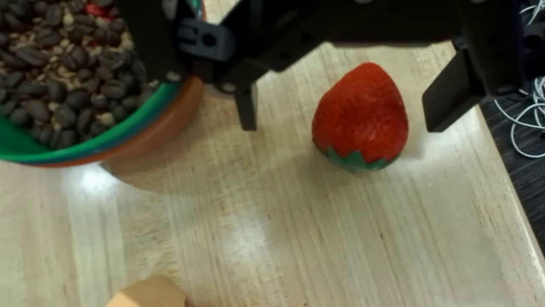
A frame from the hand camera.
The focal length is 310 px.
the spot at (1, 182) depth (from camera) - 7 inches.
